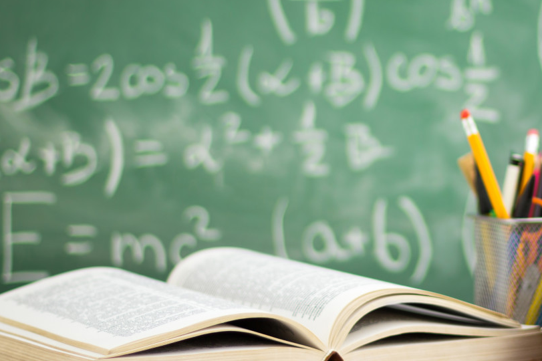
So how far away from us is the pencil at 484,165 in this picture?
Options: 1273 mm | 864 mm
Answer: 864 mm
